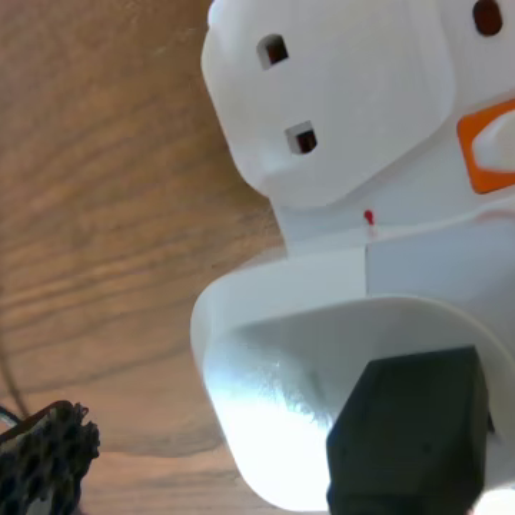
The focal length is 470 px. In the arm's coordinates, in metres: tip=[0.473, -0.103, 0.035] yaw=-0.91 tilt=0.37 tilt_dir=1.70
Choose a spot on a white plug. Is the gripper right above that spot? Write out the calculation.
White plug: at (329, 76)
Spot straight below the gripper: (298, 425)
Error right in the picture ≈ 0.001 m
Error up in the picture ≈ 0.069 m
Picture right, in the arm's axes = (cos(yaw), sin(yaw)) = (cos(-0.91), sin(-0.91)) = (0.614, -0.790)
Picture up, in the arm's axes = (-sin(yaw), cos(yaw)) = (0.790, 0.614)
Move = error right * picture right + error up * picture up = 0.001 * (0.614, -0.790) + 0.069 * (0.790, 0.614) = (0.055, 0.042) m
New position = tip + move = (0.473, -0.103) + (0.055, 0.042) = (0.528, -0.061) m
Length of the move = sqrt(0.055^2 + 0.042^2) = 0.069 m
Lined up (within 0.02 m)? 0.069 >= 0.02, so no
